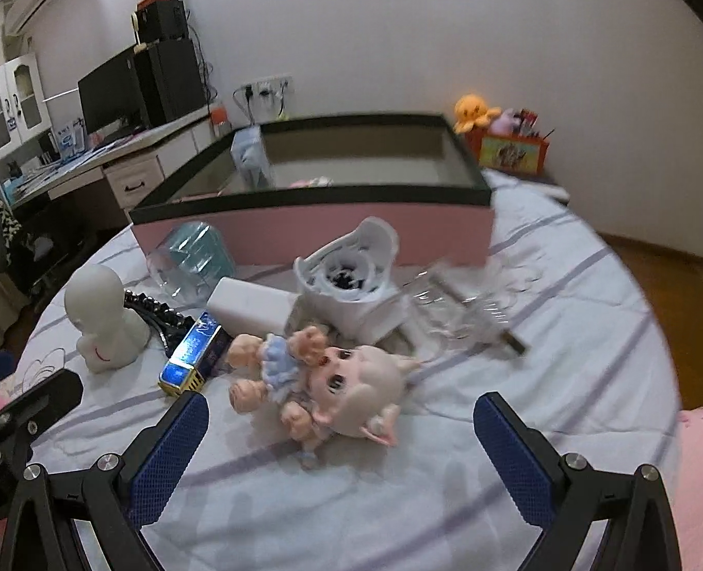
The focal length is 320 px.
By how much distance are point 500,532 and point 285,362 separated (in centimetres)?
11.1

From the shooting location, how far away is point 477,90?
3.437 ft

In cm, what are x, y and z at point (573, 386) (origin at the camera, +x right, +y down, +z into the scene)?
(11.3, 4.8, 12.6)

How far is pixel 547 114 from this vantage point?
103.3 centimetres

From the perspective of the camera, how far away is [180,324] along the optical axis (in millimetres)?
170

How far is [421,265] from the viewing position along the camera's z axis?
0.676 feet

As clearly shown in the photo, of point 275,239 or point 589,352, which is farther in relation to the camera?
point 275,239

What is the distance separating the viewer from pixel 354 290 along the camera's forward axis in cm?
15.2

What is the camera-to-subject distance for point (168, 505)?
0.097m

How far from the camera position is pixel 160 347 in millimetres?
168

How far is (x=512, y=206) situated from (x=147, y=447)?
0.306 metres

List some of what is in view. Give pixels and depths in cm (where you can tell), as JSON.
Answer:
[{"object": "clear teal container", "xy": [196, 256]}, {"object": "white tipped container", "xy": [350, 272], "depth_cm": 17.0}, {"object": "pink open box", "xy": [314, 225], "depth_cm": 19.7}, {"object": "white box", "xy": [252, 308], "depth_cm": 14.4}]

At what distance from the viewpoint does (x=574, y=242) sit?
216 mm

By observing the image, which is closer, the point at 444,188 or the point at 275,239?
the point at 444,188

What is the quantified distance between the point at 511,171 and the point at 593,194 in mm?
623

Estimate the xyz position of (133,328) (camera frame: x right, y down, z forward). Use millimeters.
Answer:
(-135, 25, 163)

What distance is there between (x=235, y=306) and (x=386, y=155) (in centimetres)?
29.2

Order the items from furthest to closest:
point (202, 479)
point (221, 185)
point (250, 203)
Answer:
point (221, 185) → point (250, 203) → point (202, 479)
